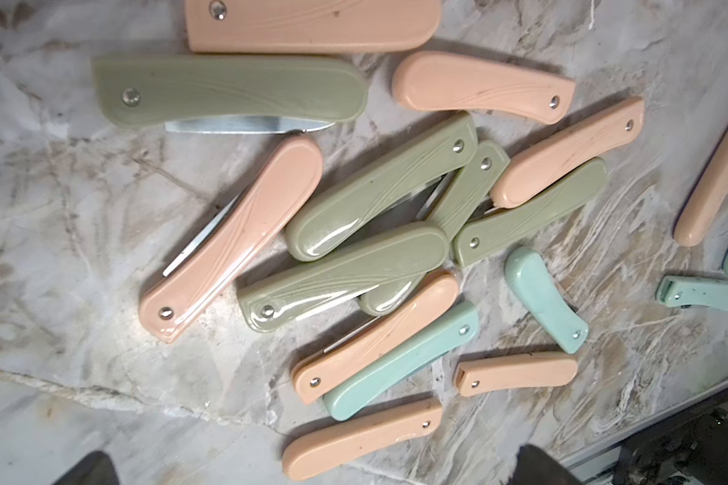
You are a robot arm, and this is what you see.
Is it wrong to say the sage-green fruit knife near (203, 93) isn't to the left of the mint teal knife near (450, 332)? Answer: yes
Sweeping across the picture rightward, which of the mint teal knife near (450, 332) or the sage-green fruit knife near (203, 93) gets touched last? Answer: the mint teal knife
